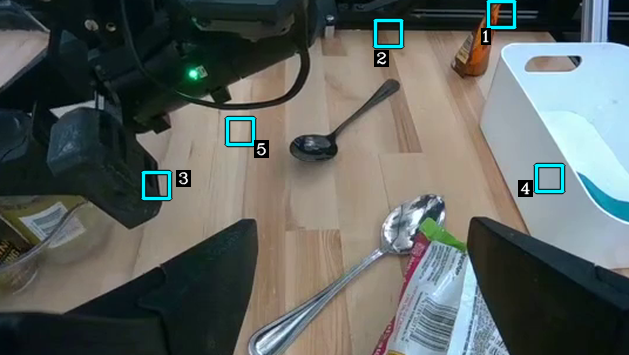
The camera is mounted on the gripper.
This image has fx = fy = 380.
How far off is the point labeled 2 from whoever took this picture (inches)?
about 19.2 inches
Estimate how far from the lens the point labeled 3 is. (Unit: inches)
about 7.7 inches
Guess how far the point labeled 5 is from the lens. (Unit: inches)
about 14.7 inches
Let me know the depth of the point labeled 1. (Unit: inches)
about 19.5 inches
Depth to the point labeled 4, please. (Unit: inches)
about 10.7 inches
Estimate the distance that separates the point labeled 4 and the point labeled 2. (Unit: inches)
about 11.7 inches
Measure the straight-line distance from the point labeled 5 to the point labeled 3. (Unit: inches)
about 7.3 inches
